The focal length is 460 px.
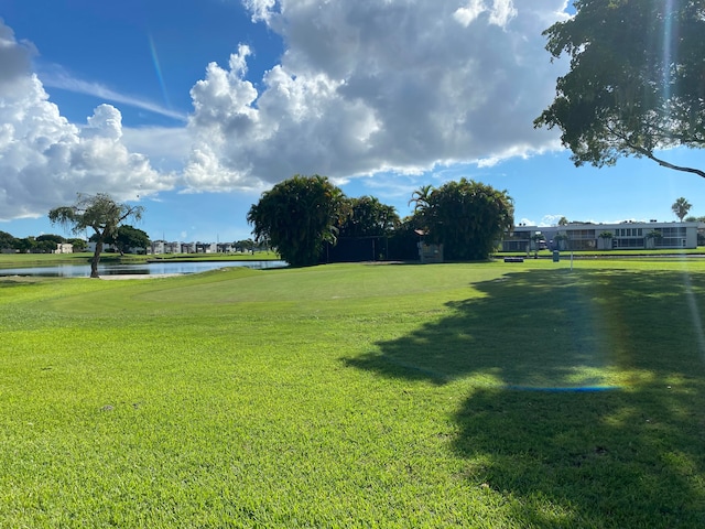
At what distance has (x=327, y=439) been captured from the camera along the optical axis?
3533mm

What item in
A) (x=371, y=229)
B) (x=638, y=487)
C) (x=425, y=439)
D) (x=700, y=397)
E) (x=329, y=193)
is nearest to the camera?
(x=638, y=487)

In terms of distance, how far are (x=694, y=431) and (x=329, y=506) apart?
2876 millimetres

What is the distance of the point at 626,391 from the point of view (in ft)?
14.9

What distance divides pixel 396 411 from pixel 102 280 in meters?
25.1

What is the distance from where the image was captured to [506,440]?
11.4 feet

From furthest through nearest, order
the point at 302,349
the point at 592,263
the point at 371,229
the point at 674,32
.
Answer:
the point at 371,229, the point at 592,263, the point at 674,32, the point at 302,349

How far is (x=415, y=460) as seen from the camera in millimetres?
3182

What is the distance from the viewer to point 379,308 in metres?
10.9

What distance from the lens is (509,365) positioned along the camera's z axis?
571cm

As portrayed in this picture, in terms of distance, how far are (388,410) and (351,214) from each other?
43415 millimetres

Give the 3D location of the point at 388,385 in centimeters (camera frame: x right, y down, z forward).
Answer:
(38, 129, 492)

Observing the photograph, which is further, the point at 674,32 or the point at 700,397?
the point at 674,32

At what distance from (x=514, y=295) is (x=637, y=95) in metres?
9.69

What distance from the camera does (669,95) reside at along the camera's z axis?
1599 centimetres

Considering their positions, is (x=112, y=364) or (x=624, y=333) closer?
(x=112, y=364)

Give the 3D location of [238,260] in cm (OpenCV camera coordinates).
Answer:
(-1788, -60, 7219)

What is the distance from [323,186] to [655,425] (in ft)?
125

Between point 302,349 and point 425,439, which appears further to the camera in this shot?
point 302,349

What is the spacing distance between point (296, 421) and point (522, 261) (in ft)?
110

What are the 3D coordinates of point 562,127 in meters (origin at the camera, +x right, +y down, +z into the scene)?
(8.77, -5.73, 19.23)

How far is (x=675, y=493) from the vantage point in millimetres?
2705

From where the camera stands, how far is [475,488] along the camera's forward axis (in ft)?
9.25
